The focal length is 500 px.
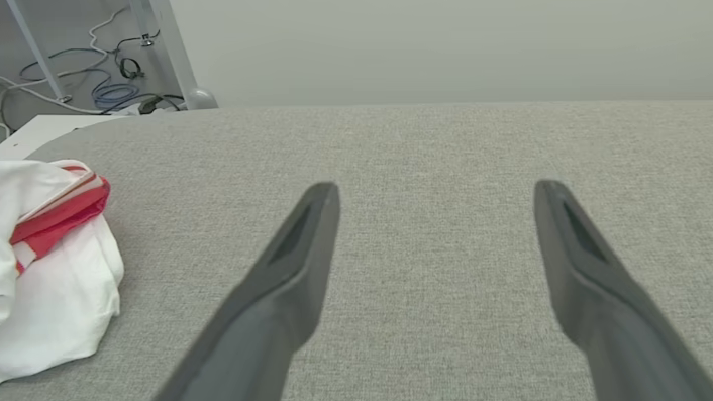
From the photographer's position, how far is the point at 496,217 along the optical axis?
1.009 ft

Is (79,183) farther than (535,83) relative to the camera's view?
No

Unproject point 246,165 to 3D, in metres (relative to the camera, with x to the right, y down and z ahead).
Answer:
(-0.083, -0.028, 0.390)

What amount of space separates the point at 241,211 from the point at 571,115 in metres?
0.28

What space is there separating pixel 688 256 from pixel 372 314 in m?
0.19

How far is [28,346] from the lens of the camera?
0.26 metres

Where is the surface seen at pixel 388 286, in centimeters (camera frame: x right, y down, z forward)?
(1.8, 4.8, 27.9)

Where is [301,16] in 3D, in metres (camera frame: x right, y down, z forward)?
(-0.072, -0.244, 0.645)

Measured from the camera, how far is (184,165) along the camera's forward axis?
1.320 ft

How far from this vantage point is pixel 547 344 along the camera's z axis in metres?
0.24

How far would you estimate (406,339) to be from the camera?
0.832 feet

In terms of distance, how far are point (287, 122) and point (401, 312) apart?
238 millimetres

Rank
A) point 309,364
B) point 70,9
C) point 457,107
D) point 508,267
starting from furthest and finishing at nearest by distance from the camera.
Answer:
point 70,9 > point 457,107 > point 508,267 > point 309,364

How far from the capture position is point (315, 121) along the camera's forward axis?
44.0 cm

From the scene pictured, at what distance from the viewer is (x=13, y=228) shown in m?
0.27

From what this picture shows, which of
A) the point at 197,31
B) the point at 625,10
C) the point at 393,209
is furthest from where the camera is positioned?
the point at 197,31

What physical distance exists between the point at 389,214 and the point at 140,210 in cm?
17.6

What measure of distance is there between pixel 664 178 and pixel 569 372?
0.17 m

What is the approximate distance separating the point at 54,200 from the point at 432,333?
0.21 m

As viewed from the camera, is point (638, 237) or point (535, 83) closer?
point (638, 237)

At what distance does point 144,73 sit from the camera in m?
1.41

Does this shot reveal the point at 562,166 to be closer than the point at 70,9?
Yes

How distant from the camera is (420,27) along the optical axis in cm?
61.9
